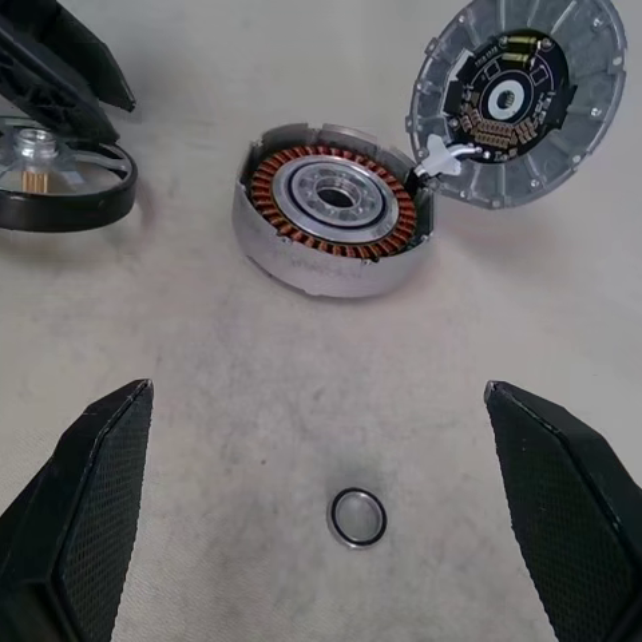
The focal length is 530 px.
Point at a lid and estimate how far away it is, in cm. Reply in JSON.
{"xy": [518, 90], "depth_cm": 21.1}
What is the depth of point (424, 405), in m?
0.20
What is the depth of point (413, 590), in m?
0.16
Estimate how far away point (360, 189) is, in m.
0.24
